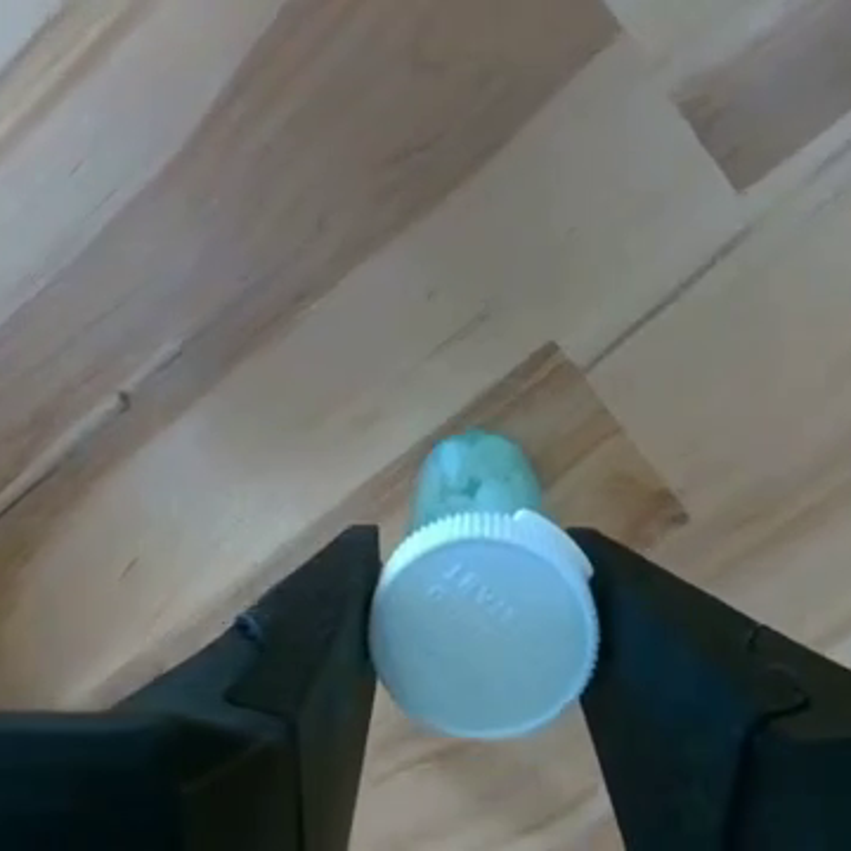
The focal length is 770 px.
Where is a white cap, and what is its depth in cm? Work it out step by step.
Location: (485, 613)
Opposite edges: (478, 513), (487, 737)
Size in pixels = √((487 − 478)² + (737 − 513)²) = 224 px
Physical size ≈ 2.5 cm
Depth = focal length × physical size / size in pixels = 770 × 2.5 / 224 = 8.6 cm
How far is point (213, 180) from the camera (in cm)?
13.9
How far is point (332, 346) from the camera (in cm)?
14.4
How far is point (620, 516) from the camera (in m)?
0.148
